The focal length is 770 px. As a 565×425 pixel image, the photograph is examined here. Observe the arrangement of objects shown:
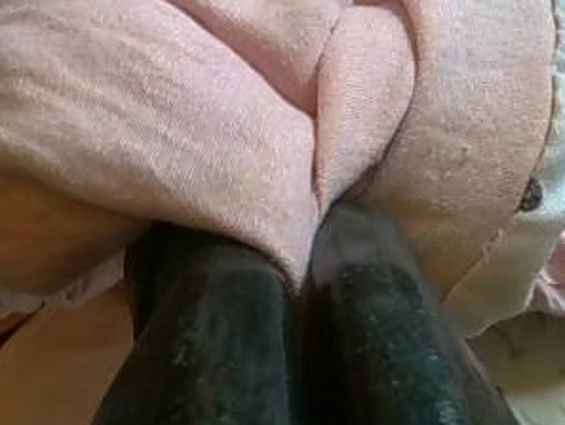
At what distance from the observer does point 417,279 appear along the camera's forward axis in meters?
0.069

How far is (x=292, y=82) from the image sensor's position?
92mm

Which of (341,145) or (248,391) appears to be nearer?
(248,391)

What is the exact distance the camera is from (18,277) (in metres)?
0.088

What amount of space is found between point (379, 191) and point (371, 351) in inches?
1.35

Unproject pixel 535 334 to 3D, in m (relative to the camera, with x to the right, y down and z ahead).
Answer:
(0.105, 0.051, 0.324)

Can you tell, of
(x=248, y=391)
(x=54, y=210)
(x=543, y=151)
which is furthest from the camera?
(x=543, y=151)

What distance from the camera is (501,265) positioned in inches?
4.01

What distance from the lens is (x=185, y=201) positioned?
2.81 inches

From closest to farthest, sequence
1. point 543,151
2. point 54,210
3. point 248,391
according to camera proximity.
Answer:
point 248,391 < point 54,210 < point 543,151

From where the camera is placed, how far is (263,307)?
2.48 inches

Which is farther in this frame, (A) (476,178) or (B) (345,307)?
(A) (476,178)

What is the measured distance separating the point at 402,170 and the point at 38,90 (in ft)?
0.143

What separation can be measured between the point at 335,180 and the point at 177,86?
20 mm

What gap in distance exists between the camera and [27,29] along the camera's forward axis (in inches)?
3.49

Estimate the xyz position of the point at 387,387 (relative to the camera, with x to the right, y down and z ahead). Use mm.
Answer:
(8, 13, 59)

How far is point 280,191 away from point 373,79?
0.028 meters

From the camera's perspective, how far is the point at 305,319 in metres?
0.069

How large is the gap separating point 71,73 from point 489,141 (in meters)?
0.052

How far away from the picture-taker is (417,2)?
104 mm

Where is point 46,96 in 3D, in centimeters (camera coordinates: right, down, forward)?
(-2.6, -1.2, 8.0)

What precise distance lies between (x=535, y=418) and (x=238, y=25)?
264 millimetres

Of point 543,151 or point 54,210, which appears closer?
point 54,210
